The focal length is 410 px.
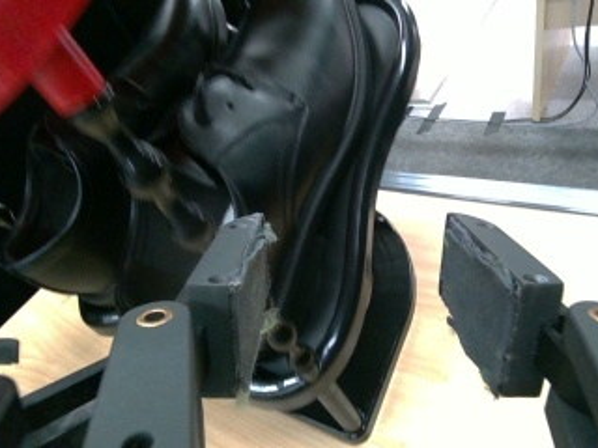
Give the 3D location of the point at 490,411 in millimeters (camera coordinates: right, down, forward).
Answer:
(137, 134, 280)

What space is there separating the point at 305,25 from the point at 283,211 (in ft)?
0.40

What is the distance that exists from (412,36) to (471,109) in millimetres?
1493

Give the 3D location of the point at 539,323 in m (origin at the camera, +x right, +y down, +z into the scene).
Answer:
(0.044, 0.018, 0.071)

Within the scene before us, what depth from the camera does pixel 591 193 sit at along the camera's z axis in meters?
1.11

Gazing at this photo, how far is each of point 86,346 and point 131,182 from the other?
1.409 ft

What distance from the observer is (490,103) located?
156.2cm

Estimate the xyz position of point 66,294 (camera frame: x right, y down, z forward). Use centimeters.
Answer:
(-16.9, 5.1, 30.4)

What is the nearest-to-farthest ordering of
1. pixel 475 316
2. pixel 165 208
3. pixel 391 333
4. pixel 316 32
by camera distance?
pixel 475 316
pixel 165 208
pixel 316 32
pixel 391 333

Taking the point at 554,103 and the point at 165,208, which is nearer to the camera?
the point at 165,208

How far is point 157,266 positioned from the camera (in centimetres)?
24.4

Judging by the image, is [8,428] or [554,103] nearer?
[8,428]

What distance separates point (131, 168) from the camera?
0.438 feet

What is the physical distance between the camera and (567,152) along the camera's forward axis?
1.25m

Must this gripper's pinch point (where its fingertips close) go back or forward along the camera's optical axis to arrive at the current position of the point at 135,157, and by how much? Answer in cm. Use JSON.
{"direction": "forward", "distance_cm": 2.2}

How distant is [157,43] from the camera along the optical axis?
326 mm

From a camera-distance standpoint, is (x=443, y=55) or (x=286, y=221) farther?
(x=443, y=55)

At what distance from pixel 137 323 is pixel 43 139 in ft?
0.92

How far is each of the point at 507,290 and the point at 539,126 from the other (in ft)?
5.17

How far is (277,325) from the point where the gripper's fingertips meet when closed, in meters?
0.11

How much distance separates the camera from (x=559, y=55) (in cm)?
133.7

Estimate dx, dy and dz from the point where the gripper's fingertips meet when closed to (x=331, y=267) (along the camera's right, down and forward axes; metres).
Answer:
(0.005, 0.019, 0.141)

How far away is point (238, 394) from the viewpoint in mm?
78

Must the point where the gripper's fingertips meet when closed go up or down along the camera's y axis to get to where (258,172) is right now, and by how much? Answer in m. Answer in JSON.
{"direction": "up", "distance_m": 0.035}

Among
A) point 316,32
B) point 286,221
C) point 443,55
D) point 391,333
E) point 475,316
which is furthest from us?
point 443,55

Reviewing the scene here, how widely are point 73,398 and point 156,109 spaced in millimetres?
285

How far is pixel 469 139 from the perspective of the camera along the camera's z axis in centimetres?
146.4
